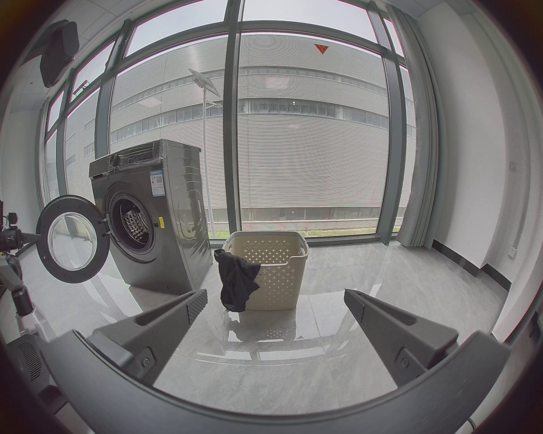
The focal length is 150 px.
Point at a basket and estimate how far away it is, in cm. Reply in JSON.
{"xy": [281, 252], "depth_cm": 82.5}
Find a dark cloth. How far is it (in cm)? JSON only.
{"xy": [238, 273], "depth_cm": 54.5}
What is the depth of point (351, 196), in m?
1.246
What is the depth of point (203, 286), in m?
0.829
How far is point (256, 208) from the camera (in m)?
1.239
